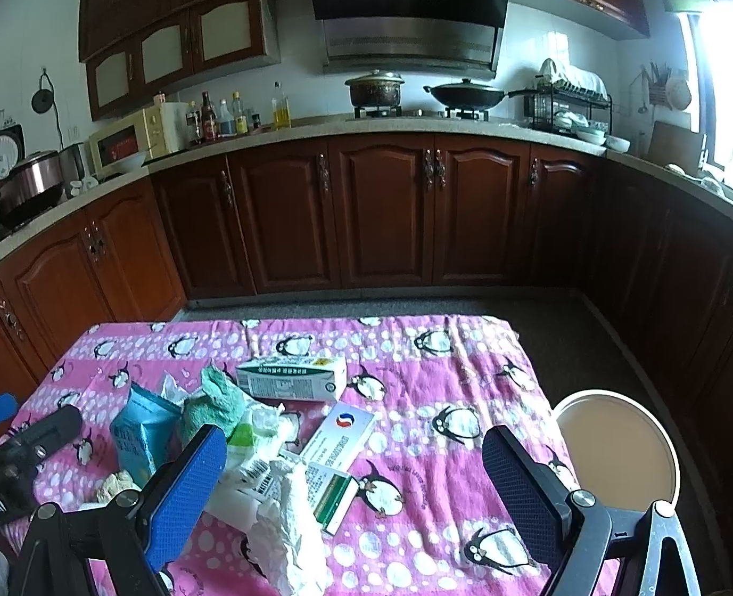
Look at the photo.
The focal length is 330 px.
distance camera the surface at (502, 115)
[centimeters]
About 151.4 cm.

Which object has the greater depth, the tan liner at (616, 456) or the crumpled white tissue at (292, 541)?
The tan liner.

What depth does the camera see the surface at (521, 373) at (centimeters)?
About 37.2 cm.

how much farther is the surface at (153, 250) compared to the flat medicine box at (342, 431)
[centimeters]
About 90.9 cm.

Tell me the distance from the camera to the green-and-white carton at (292, 379). [centimeters]
About 33.5 cm.

how much behind the surface at (321, 421) is the surface at (164, 194)
[centimeters]
About 86.7 cm.

